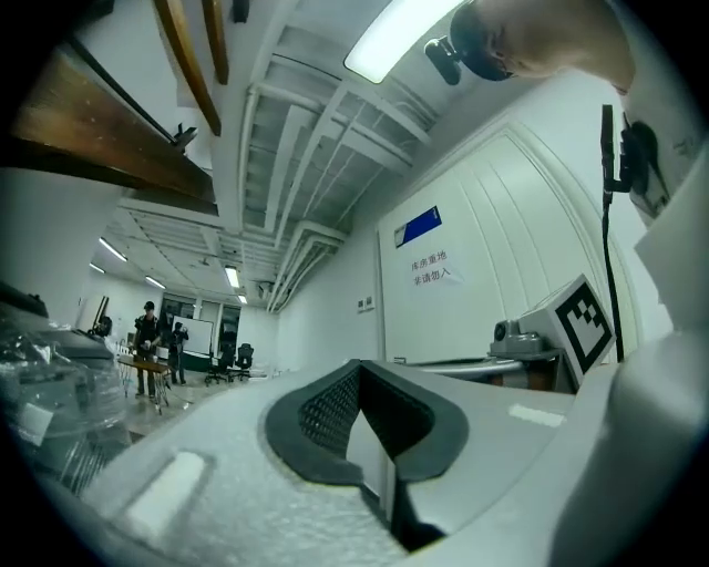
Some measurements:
- depth to the surface at (x=314, y=336): 1.94 m
- further back: the surface at (x=331, y=174) or the surface at (x=245, y=253): the surface at (x=245, y=253)
- the surface at (x=309, y=181) distance from lens: 1.34 m
